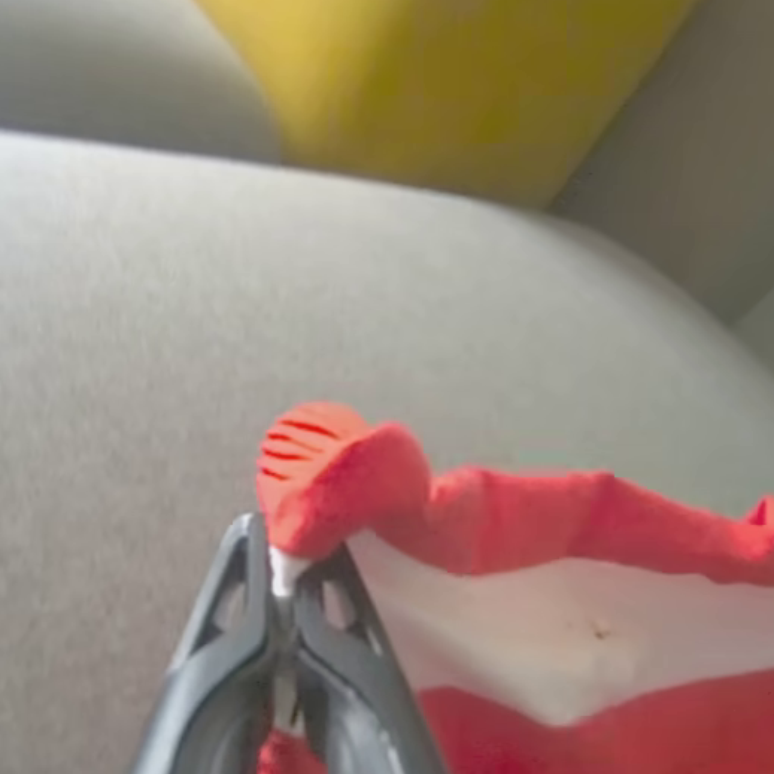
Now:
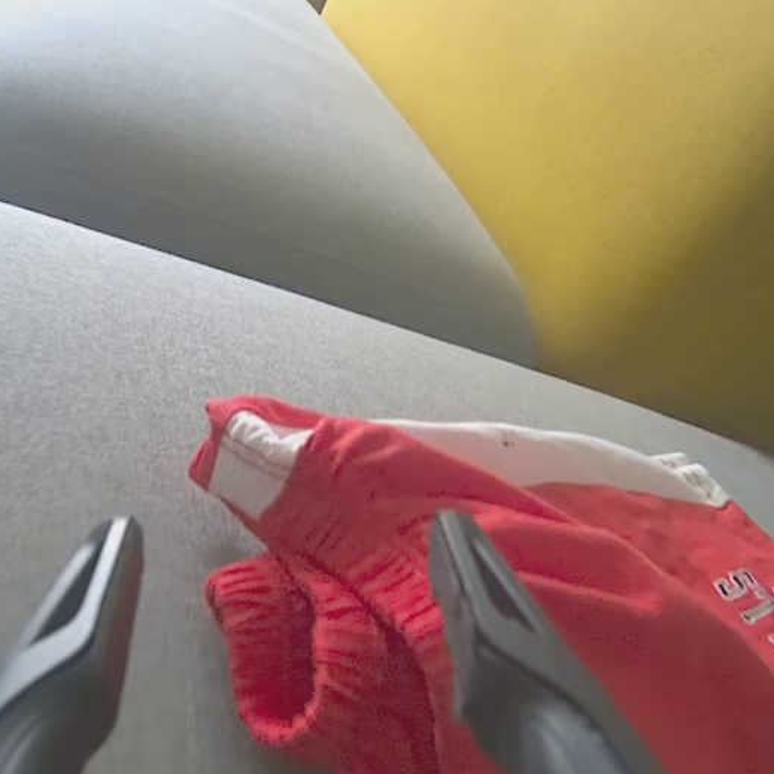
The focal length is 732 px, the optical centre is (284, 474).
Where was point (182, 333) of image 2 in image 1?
out of view
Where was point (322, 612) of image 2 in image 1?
moved
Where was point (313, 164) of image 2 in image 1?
out of view
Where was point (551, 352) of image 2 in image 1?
[296, 141]
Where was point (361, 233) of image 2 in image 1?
[46, 40]
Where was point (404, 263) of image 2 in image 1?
[106, 67]
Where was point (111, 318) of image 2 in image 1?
out of view
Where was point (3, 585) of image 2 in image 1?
out of view
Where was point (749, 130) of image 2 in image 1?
out of view
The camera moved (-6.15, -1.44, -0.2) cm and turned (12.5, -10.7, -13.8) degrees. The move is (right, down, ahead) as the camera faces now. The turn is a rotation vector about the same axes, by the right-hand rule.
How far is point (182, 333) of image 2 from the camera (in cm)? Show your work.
In image 1: out of view, so can't triangulate
Depth: about 28.3 cm
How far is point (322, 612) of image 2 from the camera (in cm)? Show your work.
In image 1: it moved, so can't triangulate
Depth: about 16.0 cm
